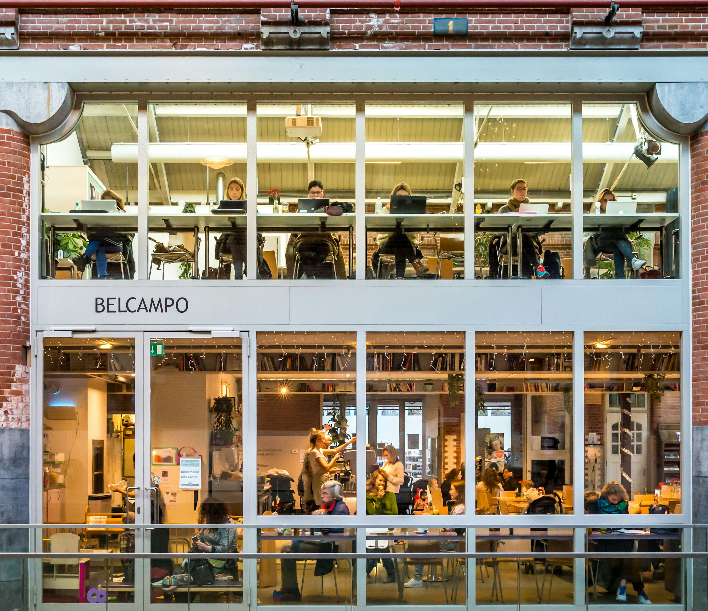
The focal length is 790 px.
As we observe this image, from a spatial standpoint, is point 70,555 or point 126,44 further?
point 126,44

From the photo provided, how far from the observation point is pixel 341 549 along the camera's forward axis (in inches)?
333

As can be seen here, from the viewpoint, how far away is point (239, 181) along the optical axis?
933cm

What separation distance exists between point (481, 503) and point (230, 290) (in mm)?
3757

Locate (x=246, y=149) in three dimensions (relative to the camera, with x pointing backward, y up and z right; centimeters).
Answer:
(-935, 184, -127)

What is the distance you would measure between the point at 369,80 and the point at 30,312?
15.5 ft

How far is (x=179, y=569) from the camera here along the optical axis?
22.7 ft

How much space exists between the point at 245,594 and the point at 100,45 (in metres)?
6.28

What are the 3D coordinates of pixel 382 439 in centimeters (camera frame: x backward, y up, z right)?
(-899, -154, 33)

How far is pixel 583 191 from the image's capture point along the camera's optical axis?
930 centimetres

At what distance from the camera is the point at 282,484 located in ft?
29.1

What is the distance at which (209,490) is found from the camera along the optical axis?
8.88 meters

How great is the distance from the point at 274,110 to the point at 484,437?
4569mm

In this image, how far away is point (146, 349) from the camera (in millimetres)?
8975

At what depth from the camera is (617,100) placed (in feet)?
30.7

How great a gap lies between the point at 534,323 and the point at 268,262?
3.17m

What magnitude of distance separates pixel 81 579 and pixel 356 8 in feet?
21.9

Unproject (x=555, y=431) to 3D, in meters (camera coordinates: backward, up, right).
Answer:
(-8.99, -1.44, 2.31)

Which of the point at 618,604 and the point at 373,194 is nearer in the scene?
the point at 618,604

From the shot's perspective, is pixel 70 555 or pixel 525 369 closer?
pixel 70 555

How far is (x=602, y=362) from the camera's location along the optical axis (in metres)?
9.09
